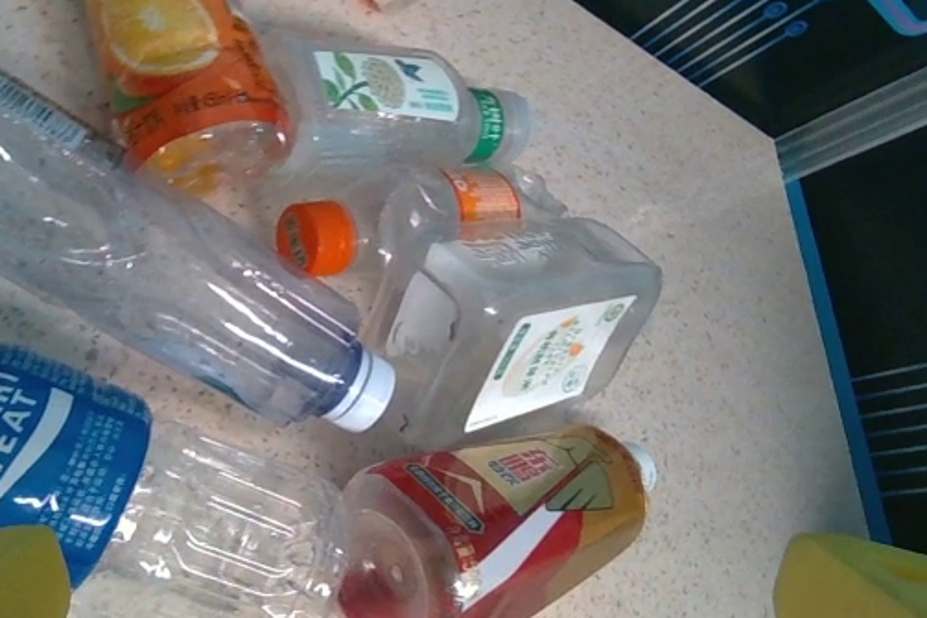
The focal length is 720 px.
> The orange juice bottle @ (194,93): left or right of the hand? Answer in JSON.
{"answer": "left"}
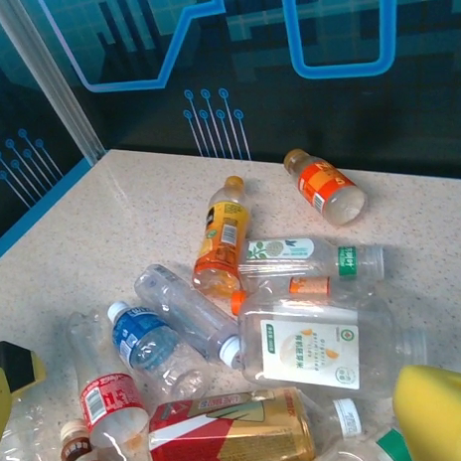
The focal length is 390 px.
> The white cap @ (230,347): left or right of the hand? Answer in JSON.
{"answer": "right"}
